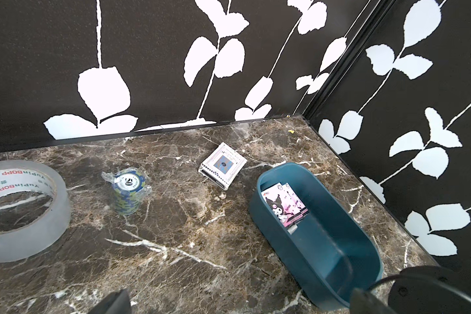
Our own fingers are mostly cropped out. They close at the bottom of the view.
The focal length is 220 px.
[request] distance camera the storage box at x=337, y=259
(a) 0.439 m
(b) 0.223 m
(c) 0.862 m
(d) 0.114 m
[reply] a
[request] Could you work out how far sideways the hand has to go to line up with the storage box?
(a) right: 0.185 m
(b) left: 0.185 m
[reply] a
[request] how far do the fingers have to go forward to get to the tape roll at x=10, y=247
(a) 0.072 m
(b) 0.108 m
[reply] b
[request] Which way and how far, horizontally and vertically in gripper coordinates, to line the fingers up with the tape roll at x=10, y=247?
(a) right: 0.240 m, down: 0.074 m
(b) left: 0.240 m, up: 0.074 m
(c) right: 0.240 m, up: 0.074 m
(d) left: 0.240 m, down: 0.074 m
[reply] d
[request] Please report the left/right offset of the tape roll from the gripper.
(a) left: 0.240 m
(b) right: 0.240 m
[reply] a
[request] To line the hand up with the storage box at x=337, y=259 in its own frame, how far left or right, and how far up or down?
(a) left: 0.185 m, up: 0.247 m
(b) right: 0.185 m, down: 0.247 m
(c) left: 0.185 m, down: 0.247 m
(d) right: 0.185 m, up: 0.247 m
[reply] b
